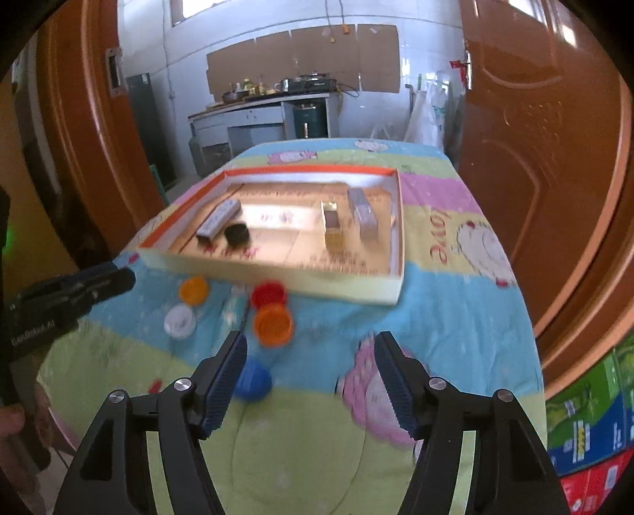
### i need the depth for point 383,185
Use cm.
34 cm

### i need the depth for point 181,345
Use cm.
18 cm

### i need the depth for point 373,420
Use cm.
13 cm

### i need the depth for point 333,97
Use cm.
142 cm

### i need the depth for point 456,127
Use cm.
120 cm

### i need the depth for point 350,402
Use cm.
14 cm

